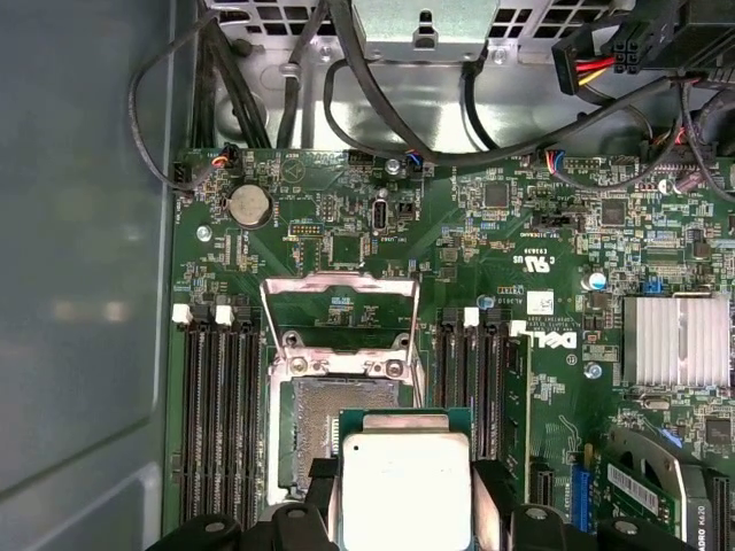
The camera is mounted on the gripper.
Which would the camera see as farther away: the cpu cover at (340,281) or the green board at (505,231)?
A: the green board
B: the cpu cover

A

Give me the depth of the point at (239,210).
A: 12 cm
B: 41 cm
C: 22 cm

C

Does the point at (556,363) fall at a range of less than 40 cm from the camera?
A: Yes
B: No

A

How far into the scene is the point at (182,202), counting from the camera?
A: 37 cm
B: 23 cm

B

